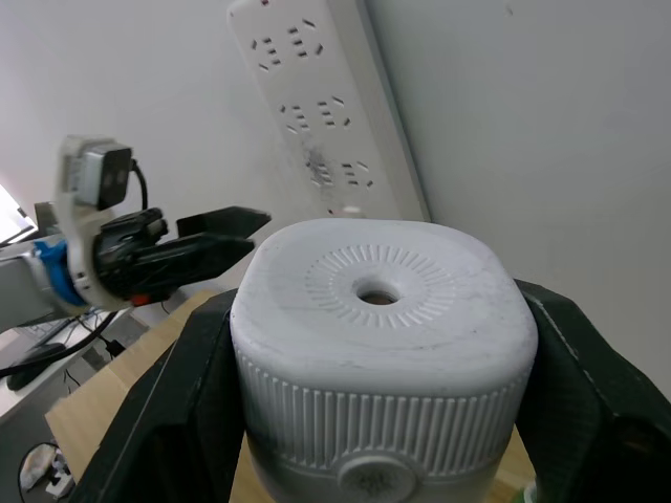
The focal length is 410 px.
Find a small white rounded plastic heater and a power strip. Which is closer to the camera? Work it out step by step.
Small white rounded plastic heater: at (385, 337), depth ≈ 6.7 cm
Power strip: at (308, 49), depth ≈ 23.0 cm
Depths: 6.7 < 23.0
Closer to the camera: small white rounded plastic heater
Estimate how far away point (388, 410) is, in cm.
6.1
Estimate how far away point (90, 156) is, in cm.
23.9
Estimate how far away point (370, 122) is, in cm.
24.2
